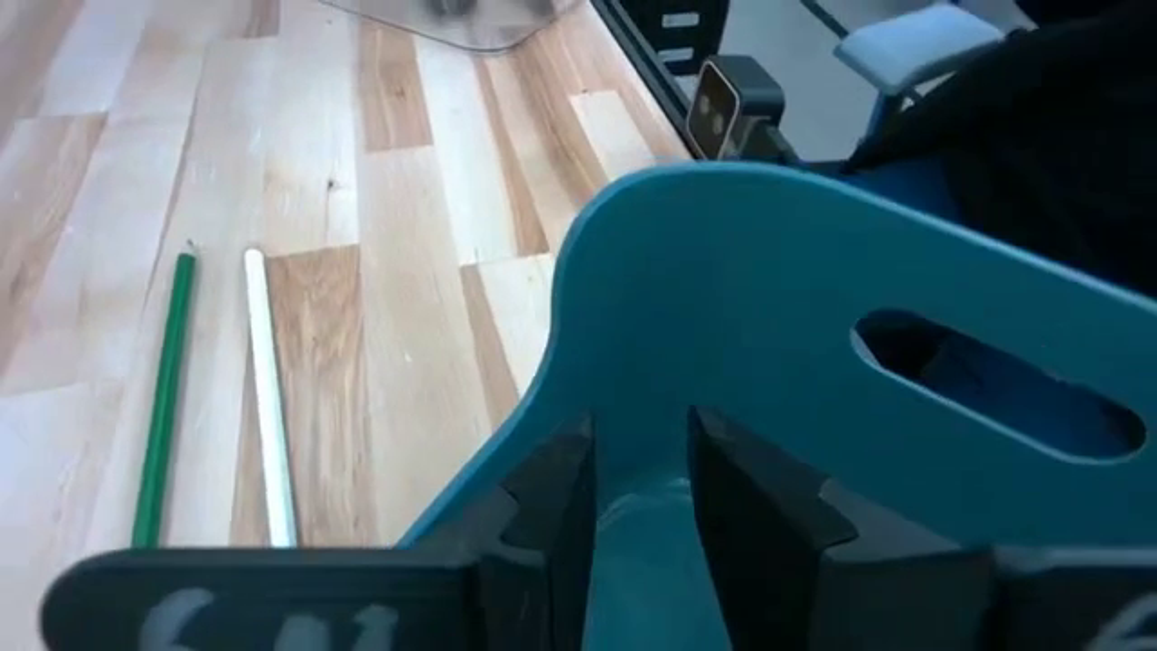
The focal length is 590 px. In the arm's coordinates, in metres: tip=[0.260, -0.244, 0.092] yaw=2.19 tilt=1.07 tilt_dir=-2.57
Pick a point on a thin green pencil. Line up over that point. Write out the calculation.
Thin green pencil: pixel (154, 471)
Going straight down, the gripper lands at: (590, 598)
Gap right in the picture ≈ -0.151 m
Gap up in the picture ≈ 0.036 m
Picture right, in the arm's axes = (cos(yaw), sin(yaw)) = (cos(2.19), sin(2.19)) = (-0.580, 0.814)
Picture up, in the arm's axes = (-sin(yaw), cos(yaw)) = (-0.814, -0.580)
Move = gap right × picture right + gap up × picture up = -0.151 × (-0.580, 0.814) + 0.036 × (-0.814, -0.580) = (0.058, -0.144) m
Target = tip + move = (0.260, -0.244) + (0.058, -0.144) = (0.318, -0.388) m
Distance to move = √(0.058² + (-0.144)²) = 0.155 m
Lined up to begin with (within 0.02 m)? 0.155 ≥ 0.02, so no
